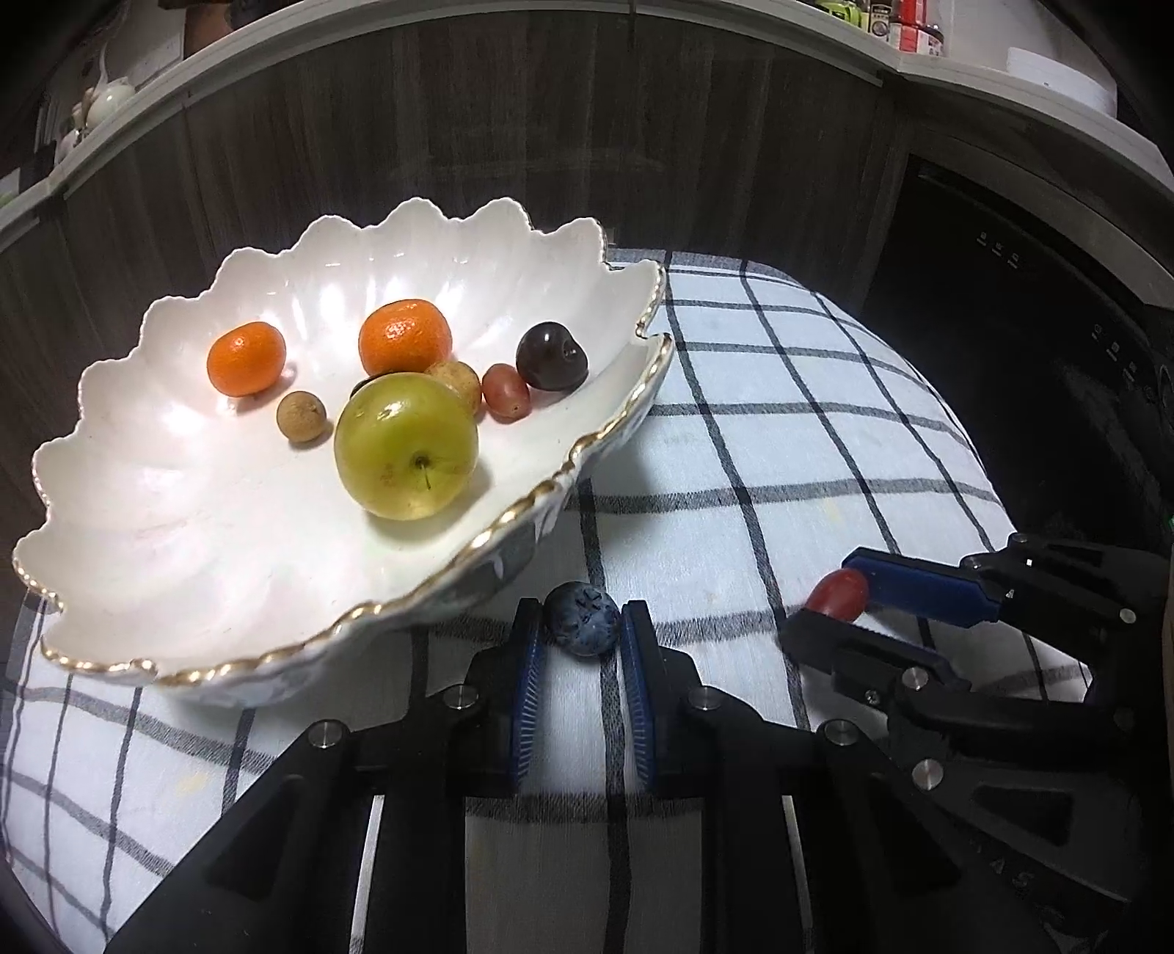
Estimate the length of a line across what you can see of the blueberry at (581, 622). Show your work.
True span: about 2.2 cm
Endpoints: (581, 581), (581, 658)
Apparent span = 658 - 581 = 77 px
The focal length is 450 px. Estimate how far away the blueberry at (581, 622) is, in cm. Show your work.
Depth = focal length * true span / apparent span = 450 * 2.2 / 77 = 12.9 cm
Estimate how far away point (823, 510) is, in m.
0.16
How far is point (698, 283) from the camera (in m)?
0.29
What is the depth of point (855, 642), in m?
0.10
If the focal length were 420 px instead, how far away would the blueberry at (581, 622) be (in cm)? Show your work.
Depth = focal length * true span / apparent span = 420 * 2.2 / 77 = 12.0 cm
